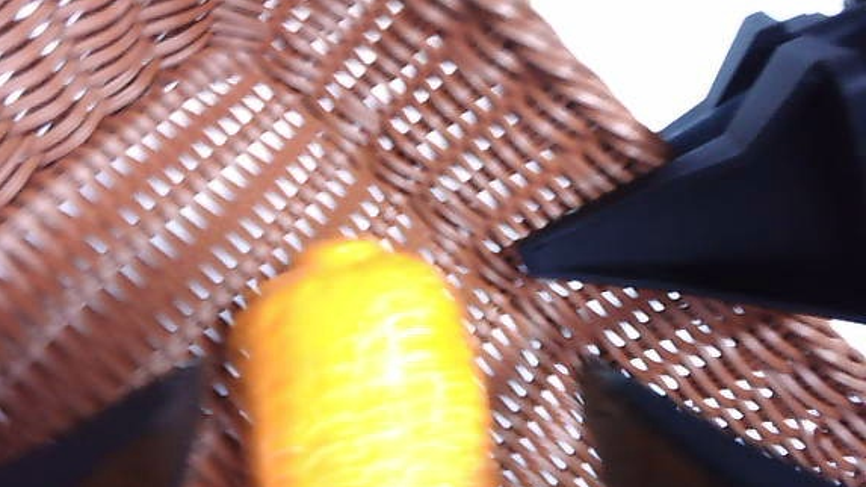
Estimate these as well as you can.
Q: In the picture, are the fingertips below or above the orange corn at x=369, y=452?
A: above
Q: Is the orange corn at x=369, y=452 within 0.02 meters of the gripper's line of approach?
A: nope
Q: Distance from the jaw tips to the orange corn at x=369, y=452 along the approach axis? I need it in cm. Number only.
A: 2
